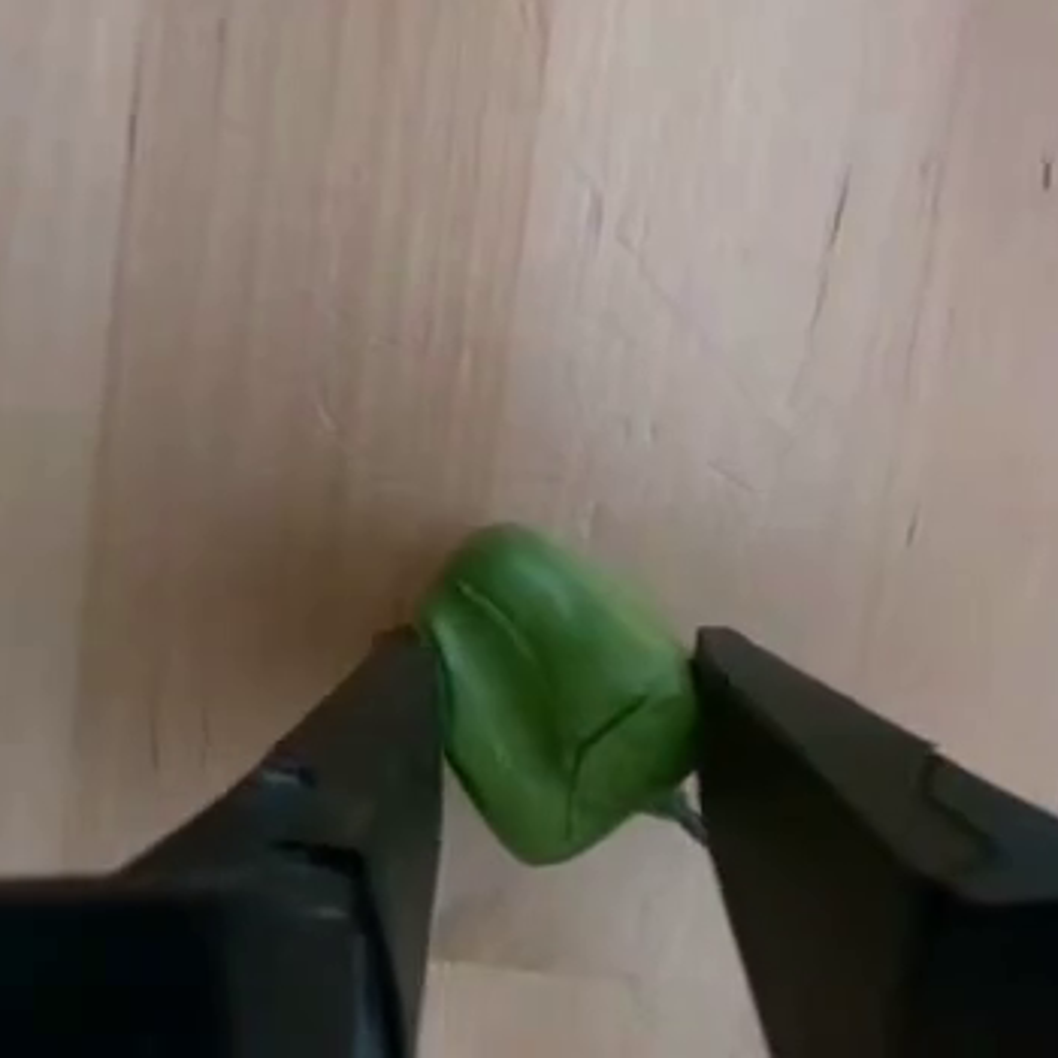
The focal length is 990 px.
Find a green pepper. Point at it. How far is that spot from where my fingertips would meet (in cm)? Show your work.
Where the fingertips would meet: at (563, 684), depth ≈ 10.9 cm
Green pepper: at (566, 663), depth ≈ 9.8 cm
Ahead = object depth - fingertip depth = 9.8 - 10.9 = -1.1 cm
Right of the fingertips ≈ -0.1 cm
Down from the fingertips ≈ -0.4 cm
Straight-line distance = √(ahead² + right² + down²) = √((-1.1)² + (-0.1)² + (-0.4)²) = 1.2 cm
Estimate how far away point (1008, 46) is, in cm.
11.2
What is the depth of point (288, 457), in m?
0.115
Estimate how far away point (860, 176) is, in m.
0.113
